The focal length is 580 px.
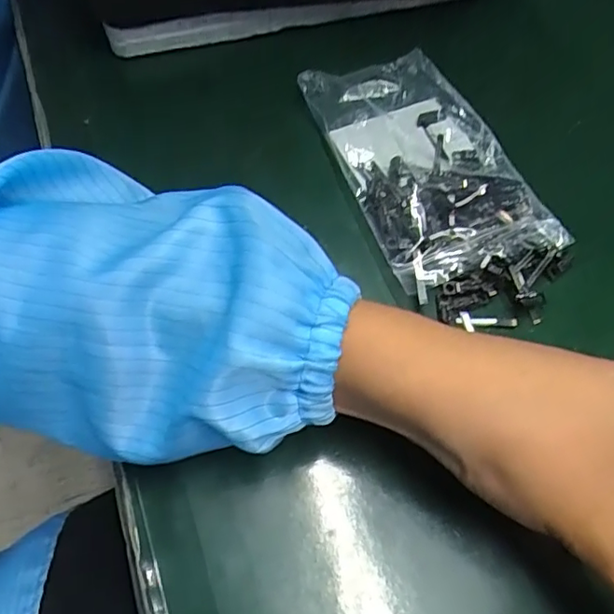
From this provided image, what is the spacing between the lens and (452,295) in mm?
275

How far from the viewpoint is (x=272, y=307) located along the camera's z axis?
18.1cm

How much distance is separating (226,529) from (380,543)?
0.061 metres

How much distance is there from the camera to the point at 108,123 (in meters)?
0.481

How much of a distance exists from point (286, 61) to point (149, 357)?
274 millimetres

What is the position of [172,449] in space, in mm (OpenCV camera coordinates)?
(-49, 52, 209)

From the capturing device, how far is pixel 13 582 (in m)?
0.369

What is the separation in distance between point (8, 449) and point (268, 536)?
0.849 meters

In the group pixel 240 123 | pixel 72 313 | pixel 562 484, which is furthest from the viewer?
pixel 240 123

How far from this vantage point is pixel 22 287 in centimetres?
20.1

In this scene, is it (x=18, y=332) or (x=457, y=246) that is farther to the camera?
(x=457, y=246)

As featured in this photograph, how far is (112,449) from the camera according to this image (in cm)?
21.6

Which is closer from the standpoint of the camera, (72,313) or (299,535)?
(72,313)

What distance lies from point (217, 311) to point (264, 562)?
0.328 feet

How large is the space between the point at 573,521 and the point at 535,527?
1.4 centimetres

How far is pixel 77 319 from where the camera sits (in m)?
0.196

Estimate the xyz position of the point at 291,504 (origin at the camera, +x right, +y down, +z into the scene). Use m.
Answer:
(-0.006, 0.079, 0.232)

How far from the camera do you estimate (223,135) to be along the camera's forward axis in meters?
0.496

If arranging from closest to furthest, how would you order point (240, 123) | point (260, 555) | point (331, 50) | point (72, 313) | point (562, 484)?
point (562, 484)
point (72, 313)
point (260, 555)
point (331, 50)
point (240, 123)

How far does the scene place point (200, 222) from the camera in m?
0.203

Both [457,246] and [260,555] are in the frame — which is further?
[457,246]

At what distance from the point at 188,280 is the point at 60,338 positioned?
48 mm

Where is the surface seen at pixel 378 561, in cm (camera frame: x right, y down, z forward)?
(2.8, 9.9, 22.4)
